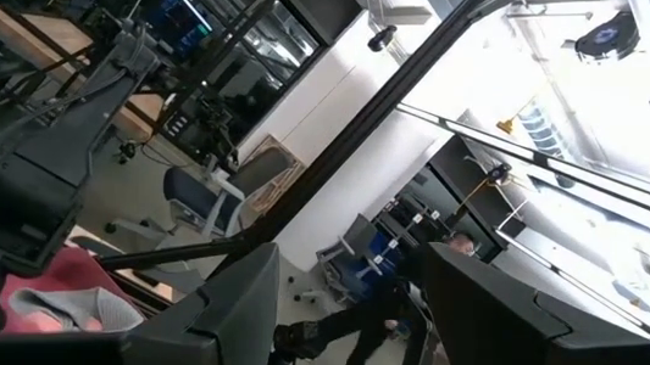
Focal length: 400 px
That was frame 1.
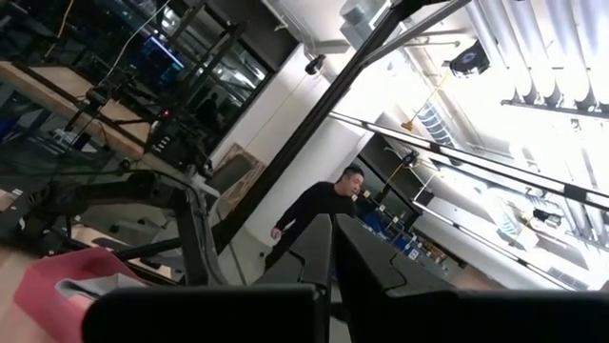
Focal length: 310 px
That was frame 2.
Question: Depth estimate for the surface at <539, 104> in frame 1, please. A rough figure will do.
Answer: 11ft

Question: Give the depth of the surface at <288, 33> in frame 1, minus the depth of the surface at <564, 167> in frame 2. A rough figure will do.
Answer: 7ft

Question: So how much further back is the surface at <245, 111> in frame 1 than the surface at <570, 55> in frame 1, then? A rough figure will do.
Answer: 6ft

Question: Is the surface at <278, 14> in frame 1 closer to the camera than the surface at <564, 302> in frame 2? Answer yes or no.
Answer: no

